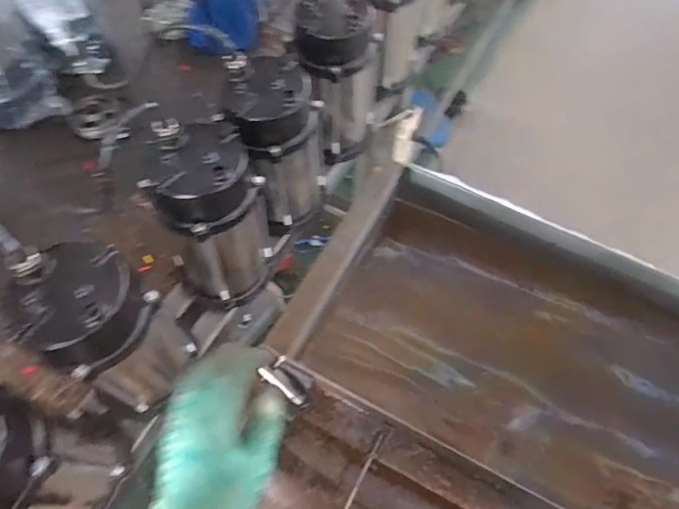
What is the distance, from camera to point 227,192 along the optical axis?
1.756ft

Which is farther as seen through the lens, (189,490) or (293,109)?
(293,109)

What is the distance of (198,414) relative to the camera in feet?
1.232

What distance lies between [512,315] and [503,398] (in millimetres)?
197

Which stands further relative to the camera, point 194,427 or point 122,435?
point 122,435

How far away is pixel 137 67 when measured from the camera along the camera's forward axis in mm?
981

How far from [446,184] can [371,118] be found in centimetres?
18.5

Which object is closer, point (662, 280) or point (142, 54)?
point (662, 280)

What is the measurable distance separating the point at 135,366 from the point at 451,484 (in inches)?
16.82

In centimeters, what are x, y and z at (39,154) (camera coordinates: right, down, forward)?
(-64.2, -21.4, 99.1)

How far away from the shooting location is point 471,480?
60.6 cm

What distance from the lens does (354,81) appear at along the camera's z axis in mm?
743

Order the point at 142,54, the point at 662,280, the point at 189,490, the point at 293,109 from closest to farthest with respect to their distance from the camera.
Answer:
1. the point at 189,490
2. the point at 293,109
3. the point at 662,280
4. the point at 142,54

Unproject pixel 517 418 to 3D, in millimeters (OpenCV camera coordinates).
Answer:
(282, 259, 747)

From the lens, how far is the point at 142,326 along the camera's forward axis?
1.580ft

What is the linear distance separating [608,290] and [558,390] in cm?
20.8

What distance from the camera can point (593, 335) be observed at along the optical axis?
83.0cm

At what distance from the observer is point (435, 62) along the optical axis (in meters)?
2.332

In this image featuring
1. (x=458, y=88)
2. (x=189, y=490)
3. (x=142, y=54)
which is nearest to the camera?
(x=189, y=490)

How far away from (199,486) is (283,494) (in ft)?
0.895

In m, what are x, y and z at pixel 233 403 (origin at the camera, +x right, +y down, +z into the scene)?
(-0.086, 0.121, 0.377)

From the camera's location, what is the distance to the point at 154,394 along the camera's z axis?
59.7 cm

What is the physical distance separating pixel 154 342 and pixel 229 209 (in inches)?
8.27
